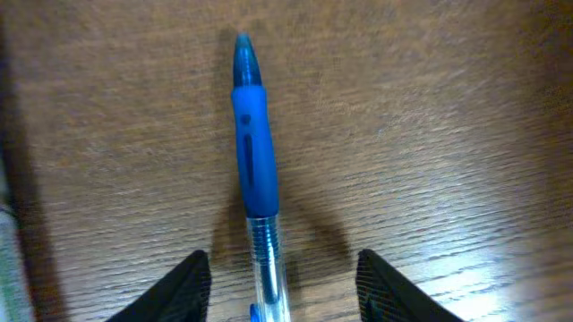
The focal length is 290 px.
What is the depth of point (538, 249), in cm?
10.4
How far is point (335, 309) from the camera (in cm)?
10.5
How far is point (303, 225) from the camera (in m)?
0.103
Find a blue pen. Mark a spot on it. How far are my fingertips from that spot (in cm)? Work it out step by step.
Where the fingertips would meet: pixel (284, 264), depth ≈ 9.5 cm
Blue pen: pixel (255, 153), depth ≈ 9.3 cm
Ahead = object depth − fingertip depth = 9.3 − 9.5 = -0.2 cm
Right of the fingertips ≈ -0.9 cm
Down from the fingertips ≈ -3.6 cm
Straight-line distance = √(ahead² + right² + down²) = √((-0.2)² + (-0.9)² + (-3.6)²) = 3.7 cm
